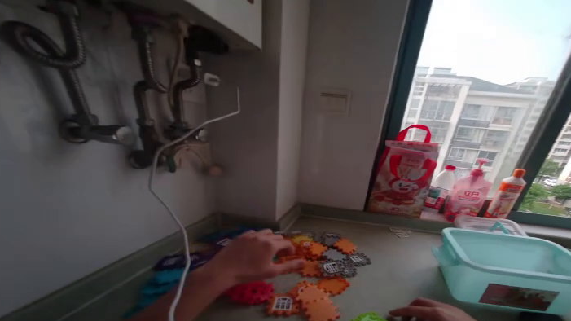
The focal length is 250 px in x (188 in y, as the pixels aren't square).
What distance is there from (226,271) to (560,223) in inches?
39.31

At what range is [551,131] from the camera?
615 mm

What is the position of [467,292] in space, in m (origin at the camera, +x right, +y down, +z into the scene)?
(0.320, 0.306, 0.345)

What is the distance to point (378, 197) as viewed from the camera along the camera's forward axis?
696 millimetres

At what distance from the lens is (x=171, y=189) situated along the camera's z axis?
1.852 ft

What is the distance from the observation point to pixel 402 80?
0.726m

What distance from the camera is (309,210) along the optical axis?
79.3 centimetres

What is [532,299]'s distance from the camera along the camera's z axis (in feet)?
1.008

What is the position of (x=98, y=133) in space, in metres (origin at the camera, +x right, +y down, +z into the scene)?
(-0.237, -0.039, 0.399)

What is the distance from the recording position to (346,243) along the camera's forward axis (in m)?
0.573

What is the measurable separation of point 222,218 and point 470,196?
2.349 feet

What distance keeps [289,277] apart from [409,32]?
0.830 meters

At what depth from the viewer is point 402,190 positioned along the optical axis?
2.179 ft

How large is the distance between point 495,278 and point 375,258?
240 mm

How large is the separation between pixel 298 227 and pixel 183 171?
346 mm

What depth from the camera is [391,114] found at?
0.751m

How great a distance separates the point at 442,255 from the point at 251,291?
14.53 inches

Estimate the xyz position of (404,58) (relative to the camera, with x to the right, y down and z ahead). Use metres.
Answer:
(0.326, -0.358, 0.710)
